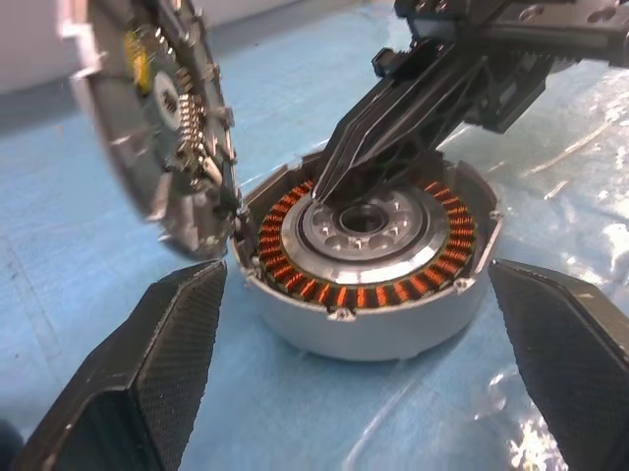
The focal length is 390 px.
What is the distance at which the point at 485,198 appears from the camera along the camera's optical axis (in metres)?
0.138

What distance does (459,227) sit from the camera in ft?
0.440

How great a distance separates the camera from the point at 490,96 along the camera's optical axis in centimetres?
14.1

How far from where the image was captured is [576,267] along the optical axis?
14.9 centimetres

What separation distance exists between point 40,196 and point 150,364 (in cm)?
25.6

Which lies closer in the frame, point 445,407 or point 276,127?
point 445,407

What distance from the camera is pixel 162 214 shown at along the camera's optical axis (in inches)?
3.35

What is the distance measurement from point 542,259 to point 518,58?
7.7 cm

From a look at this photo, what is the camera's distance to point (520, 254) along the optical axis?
157 millimetres

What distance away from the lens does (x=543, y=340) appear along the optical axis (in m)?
0.082

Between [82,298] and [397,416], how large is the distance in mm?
144

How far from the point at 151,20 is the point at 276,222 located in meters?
0.077

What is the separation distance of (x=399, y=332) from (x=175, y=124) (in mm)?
89

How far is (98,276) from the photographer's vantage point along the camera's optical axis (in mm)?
184

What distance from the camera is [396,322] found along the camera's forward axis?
0.353 ft

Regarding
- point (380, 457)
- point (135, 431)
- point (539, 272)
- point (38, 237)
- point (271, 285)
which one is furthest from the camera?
point (38, 237)

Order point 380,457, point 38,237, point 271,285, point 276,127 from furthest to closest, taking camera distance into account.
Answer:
1. point 276,127
2. point 38,237
3. point 271,285
4. point 380,457

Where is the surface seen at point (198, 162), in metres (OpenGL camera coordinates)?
(-0.038, 0.025, -0.125)

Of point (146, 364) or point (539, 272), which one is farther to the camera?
point (539, 272)

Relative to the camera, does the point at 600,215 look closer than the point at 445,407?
No

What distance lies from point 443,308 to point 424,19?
10.0 cm

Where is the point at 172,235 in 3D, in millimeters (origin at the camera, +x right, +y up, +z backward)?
(-33, 0, -90)

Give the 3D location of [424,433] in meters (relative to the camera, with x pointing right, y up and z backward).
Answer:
(0.031, -0.056, -0.110)
